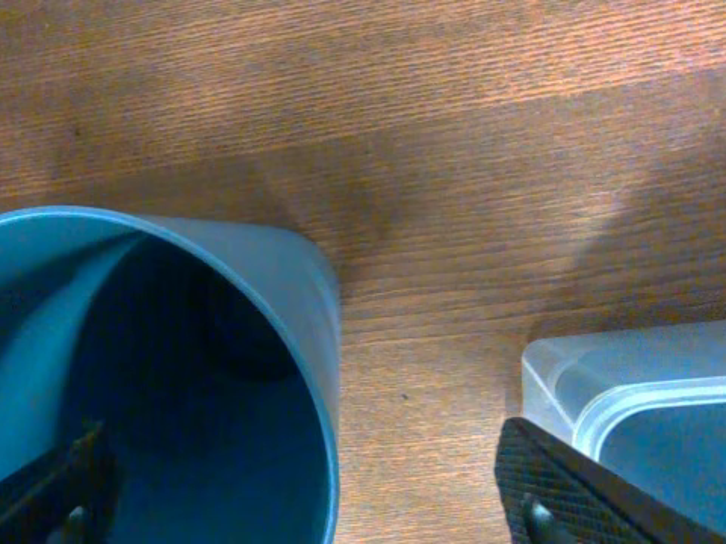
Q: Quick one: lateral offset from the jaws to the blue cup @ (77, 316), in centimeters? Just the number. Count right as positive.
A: -7.0
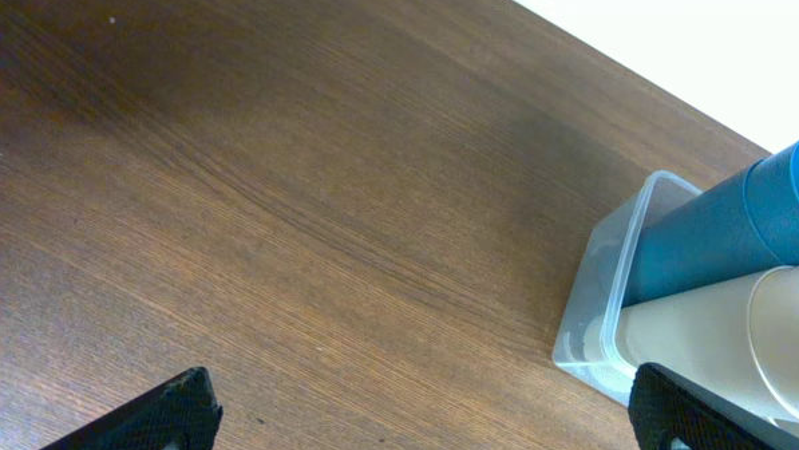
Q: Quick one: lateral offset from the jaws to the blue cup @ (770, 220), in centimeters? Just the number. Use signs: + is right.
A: +21.3
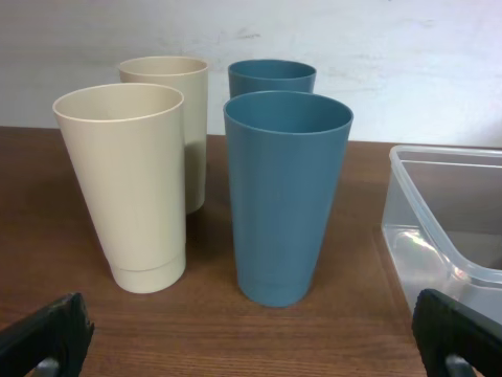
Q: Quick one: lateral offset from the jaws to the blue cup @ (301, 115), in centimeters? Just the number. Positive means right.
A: +3.8
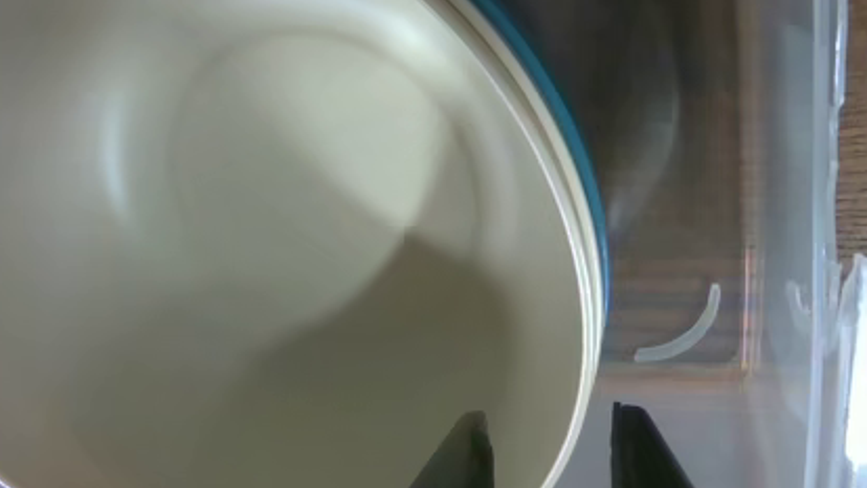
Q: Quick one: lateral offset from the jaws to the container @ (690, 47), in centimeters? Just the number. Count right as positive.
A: +4.3
